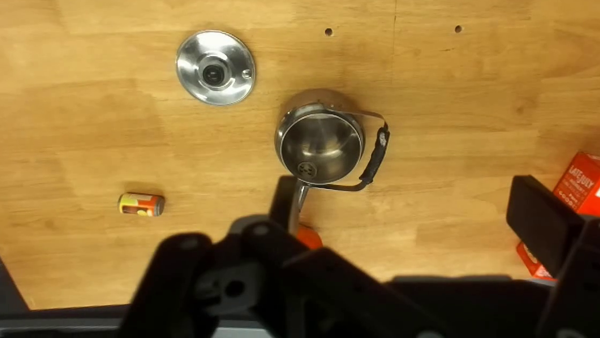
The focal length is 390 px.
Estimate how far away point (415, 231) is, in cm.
63.6
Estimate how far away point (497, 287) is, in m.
0.093
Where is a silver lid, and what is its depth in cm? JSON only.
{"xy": [216, 68], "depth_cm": 46.4}
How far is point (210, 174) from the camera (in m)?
0.566
